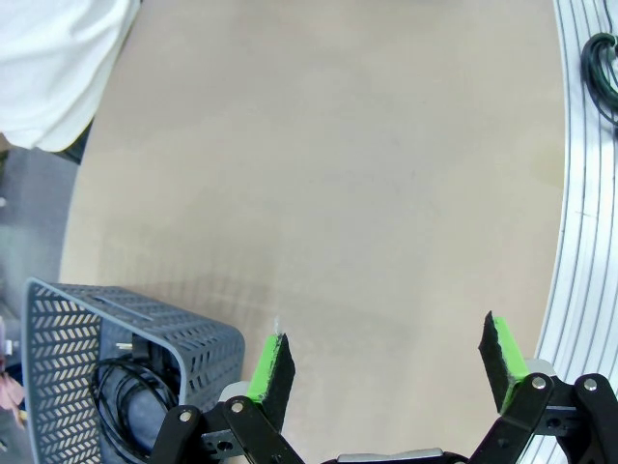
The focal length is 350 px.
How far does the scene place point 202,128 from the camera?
1.245 feet

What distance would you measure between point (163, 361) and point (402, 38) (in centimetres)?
44.0

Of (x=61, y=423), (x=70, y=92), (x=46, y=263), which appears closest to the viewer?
(x=61, y=423)

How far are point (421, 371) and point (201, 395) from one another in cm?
20.0

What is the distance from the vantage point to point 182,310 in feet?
1.163

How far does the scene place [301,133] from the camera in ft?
1.151

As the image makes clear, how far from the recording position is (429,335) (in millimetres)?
307

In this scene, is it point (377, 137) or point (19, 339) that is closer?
point (377, 137)

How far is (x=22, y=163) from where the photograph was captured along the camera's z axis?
69.76 inches

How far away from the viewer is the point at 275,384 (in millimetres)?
109

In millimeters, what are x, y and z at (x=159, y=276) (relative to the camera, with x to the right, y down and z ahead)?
(-173, 45, 377)

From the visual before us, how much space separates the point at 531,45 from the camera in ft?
0.986

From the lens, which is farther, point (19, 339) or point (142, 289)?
point (19, 339)

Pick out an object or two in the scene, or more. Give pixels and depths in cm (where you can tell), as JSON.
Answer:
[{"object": "aluminium rail", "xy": [579, 243], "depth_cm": 27.8}, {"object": "coiled black cable", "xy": [121, 396]}]

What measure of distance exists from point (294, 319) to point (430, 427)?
0.580 ft

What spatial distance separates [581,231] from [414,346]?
0.209 metres

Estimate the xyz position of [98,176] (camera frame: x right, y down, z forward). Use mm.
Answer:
(-290, -84, 414)

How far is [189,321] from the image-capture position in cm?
32.1
